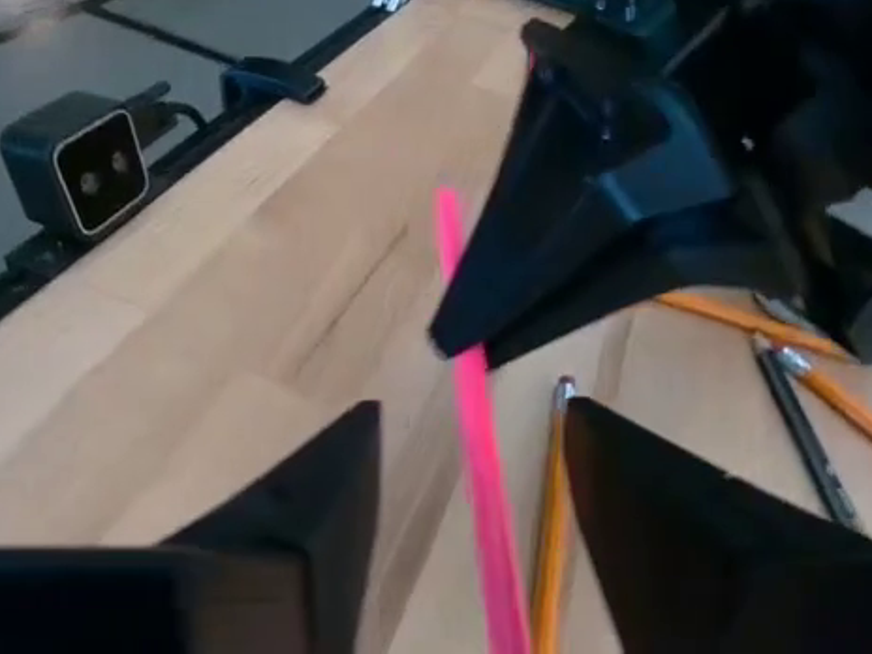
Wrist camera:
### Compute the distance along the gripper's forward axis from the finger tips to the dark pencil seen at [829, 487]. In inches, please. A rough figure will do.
About 4in.

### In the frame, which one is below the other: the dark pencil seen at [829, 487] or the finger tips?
In the frame, the dark pencil seen at [829, 487] is below the finger tips.

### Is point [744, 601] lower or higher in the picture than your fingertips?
Point [744, 601] is lower in the picture.

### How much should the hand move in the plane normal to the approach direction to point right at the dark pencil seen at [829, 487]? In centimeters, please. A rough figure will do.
Shift 15cm right and 9cm down.

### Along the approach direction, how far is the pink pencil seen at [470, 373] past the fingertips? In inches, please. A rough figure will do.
Roughly 2in.

